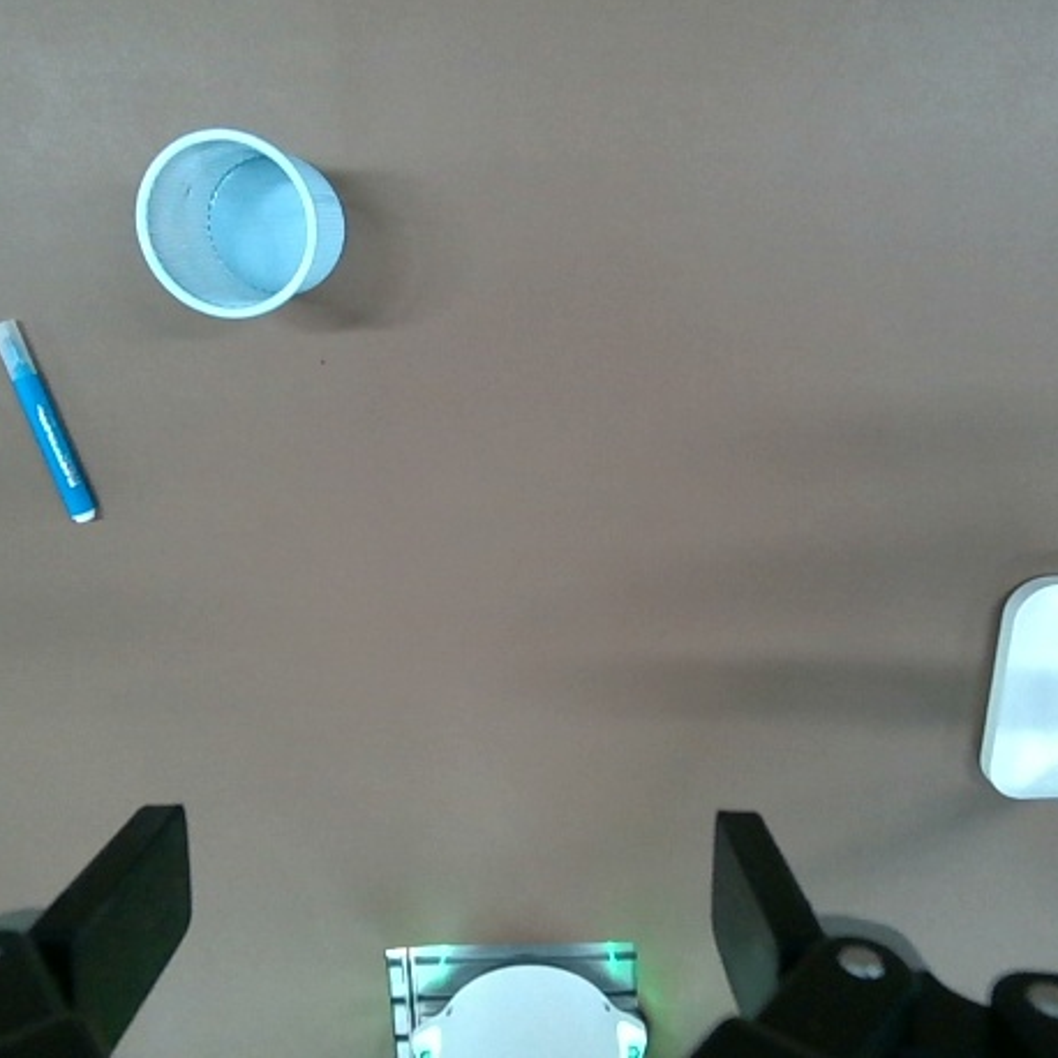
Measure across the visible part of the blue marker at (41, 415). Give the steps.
True size ≈ 13.4 cm
Opposite edges: (0, 323), (89, 521)
Apparent size = sqrt((89 - 0)^2 + (521 - 323)^2) = 217 px
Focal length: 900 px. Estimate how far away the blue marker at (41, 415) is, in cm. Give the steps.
Depth = focal length * true size / apparent size = 900 * 13.4 / 217 = 55.6 cm
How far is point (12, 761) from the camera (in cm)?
64.8
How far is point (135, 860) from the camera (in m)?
0.129
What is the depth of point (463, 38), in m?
0.504
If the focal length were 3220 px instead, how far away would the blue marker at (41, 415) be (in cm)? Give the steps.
Depth = focal length * true size / apparent size = 3220 * 13.4 / 217 = 198.8 cm
